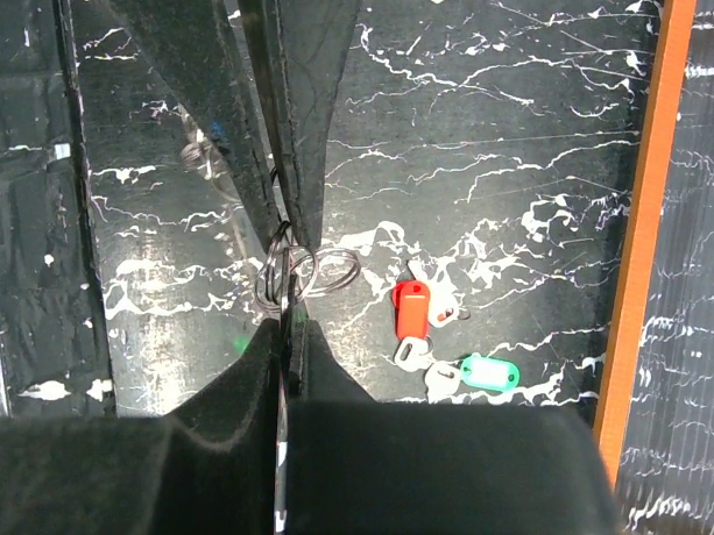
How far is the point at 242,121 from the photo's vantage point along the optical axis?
9.6cm

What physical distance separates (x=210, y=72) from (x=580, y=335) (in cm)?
38.1

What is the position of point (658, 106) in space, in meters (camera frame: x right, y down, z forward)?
(0.221, -0.118, 0.386)

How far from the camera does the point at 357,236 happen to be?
1.201 feet

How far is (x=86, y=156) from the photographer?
330 mm

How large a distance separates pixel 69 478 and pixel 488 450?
0.026 m

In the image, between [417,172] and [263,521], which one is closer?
[263,521]

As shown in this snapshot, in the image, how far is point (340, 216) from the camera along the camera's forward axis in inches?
14.31

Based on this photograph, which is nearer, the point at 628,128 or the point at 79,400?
the point at 79,400

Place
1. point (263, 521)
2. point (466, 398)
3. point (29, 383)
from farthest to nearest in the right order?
1. point (466, 398)
2. point (29, 383)
3. point (263, 521)

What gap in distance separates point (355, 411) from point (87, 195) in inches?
13.95

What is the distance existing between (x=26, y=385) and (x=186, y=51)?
33.4cm

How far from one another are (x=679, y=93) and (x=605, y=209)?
98 mm

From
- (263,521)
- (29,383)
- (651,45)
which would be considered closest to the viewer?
(263,521)

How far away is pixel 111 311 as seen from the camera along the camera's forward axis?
33.3cm

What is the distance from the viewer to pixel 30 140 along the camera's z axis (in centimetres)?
32.4

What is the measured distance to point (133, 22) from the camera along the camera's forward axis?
0.244ft

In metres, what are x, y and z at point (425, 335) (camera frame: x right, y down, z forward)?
(0.049, 0.050, 0.373)

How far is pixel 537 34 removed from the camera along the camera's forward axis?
39.1 cm

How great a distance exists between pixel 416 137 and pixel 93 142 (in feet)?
0.744

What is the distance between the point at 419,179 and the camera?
1.229 ft

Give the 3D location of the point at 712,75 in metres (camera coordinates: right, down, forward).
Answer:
(0.280, -0.152, 0.419)
